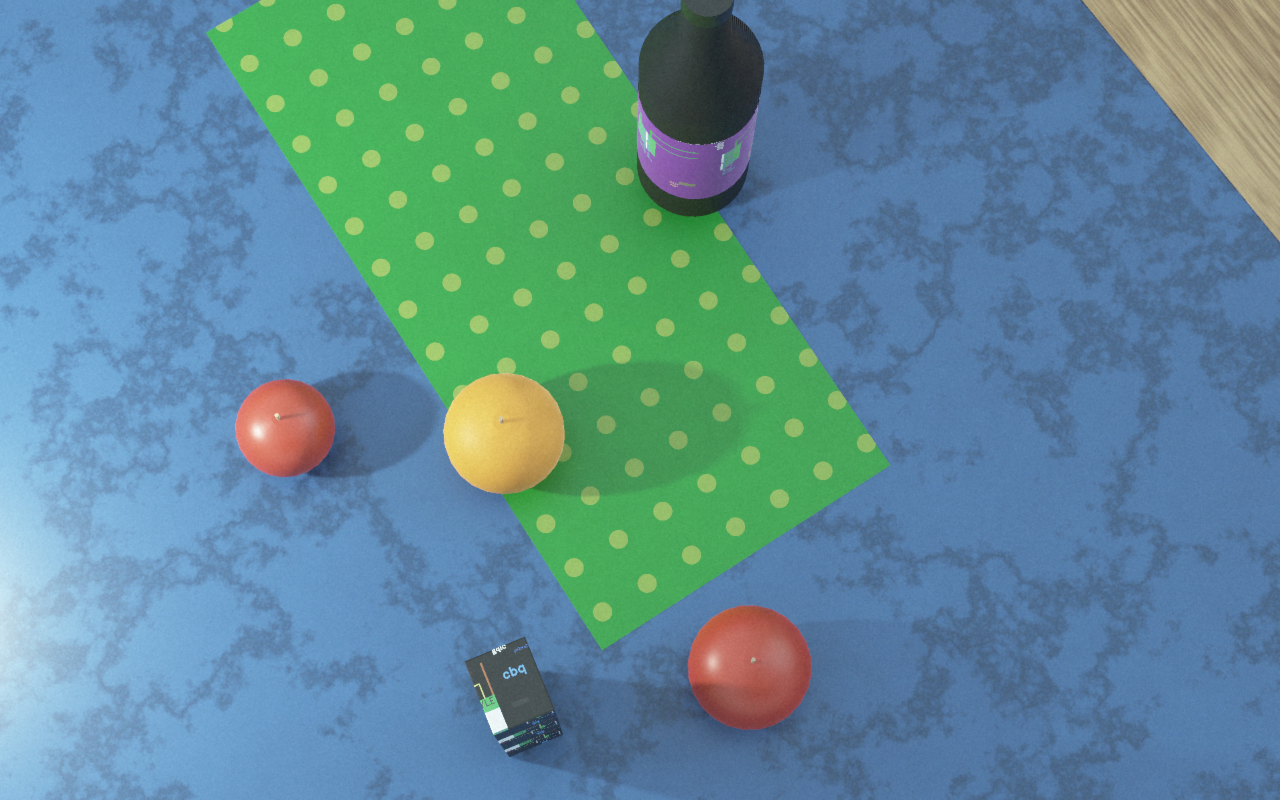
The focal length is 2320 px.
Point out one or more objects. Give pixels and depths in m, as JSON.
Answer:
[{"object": "box", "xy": [514, 697], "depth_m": 1.316}]

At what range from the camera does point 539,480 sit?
149.3cm

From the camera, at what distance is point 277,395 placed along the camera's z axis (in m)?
1.485

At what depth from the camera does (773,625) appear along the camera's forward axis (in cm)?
144.8

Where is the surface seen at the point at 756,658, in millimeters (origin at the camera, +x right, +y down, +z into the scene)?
(72, 160, 1434)

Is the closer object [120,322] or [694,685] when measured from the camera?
[694,685]

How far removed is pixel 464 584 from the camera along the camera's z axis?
151.6cm

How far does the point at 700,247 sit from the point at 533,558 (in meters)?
0.239

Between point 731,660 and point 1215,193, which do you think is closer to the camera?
point 731,660

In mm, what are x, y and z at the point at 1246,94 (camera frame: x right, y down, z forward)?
(656, -330, 2505)

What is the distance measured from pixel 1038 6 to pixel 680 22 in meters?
0.386

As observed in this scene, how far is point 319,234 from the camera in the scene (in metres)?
1.567

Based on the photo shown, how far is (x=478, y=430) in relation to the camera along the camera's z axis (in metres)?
1.466

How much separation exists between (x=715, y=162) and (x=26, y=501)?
505 mm

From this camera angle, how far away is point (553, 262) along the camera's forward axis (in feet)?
5.129

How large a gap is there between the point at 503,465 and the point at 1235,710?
500 mm

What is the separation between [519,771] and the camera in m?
1.490
